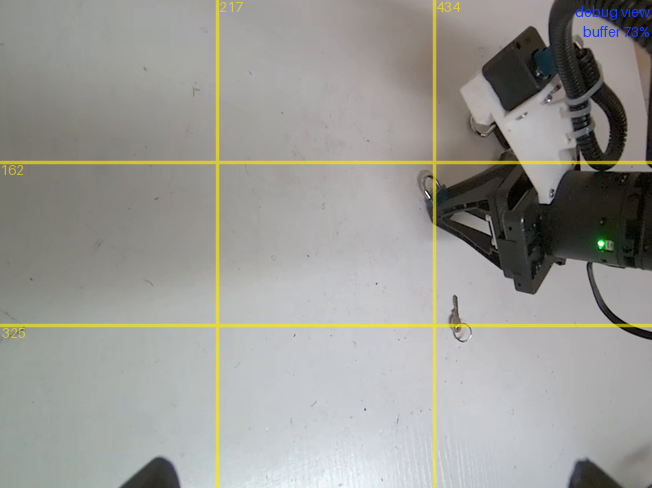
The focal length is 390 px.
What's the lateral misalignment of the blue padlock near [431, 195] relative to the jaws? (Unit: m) Should be 0.055 m to the right.
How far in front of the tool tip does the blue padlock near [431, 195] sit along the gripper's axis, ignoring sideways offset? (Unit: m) It's 0.268 m.
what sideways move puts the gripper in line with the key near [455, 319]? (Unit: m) Probably 0.075 m to the right.
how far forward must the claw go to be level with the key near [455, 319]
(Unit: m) Roughly 0.223 m ahead of the tips.
